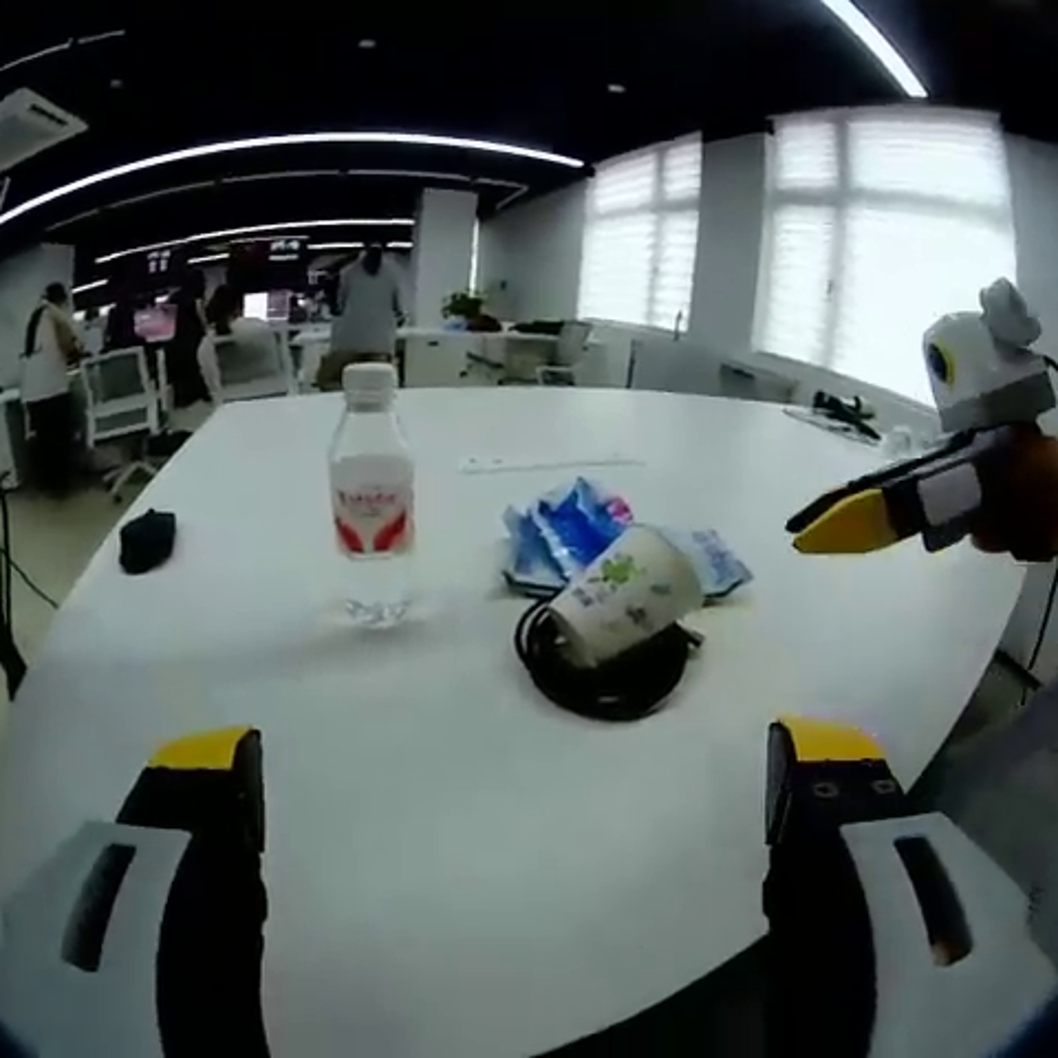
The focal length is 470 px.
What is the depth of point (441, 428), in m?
0.784
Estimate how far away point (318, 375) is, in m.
2.641
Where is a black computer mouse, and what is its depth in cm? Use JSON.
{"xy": [148, 538], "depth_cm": 34.0}
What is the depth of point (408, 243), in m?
5.464
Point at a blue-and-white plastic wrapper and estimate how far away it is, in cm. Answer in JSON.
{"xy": [574, 523], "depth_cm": 42.2}
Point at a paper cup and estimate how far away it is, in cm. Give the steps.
Position in the image: (638, 589)
Edges: (563, 632), (681, 555)
Apparent size = sqrt((681 - 563)**2 + (632 - 555)**2) = 141 px
Real size ~ 8.6 cm
Depth = focal length * real size / apparent size = 470 * 8.6 / 141 = 28.7 cm
